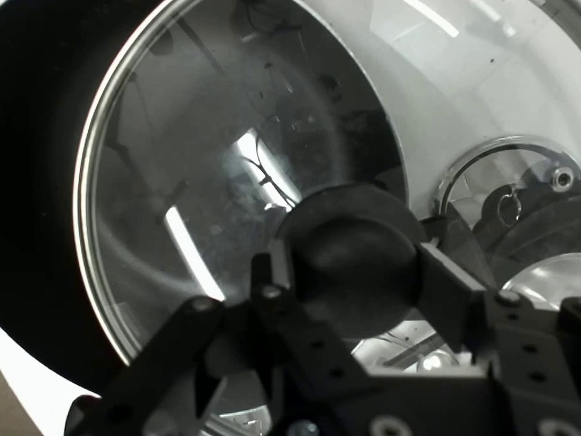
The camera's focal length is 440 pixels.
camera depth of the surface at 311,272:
15.1 centimeters
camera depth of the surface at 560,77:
29.6 centimeters
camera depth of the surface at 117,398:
8.5 centimeters
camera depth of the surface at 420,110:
30.8 centimeters
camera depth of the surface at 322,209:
16.4 centimeters
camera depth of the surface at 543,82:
29.7 centimeters
